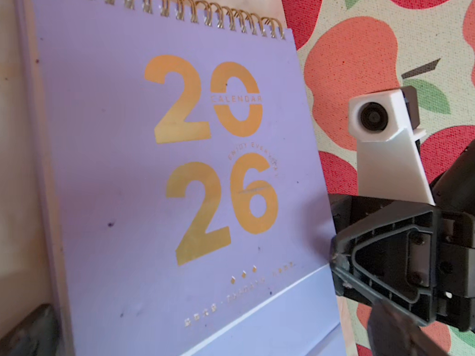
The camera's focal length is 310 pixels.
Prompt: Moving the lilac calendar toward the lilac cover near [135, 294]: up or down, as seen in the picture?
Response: Down.

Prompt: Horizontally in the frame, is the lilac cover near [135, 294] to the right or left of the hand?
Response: Left.

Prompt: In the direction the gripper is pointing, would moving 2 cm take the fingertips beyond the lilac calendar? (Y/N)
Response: N.

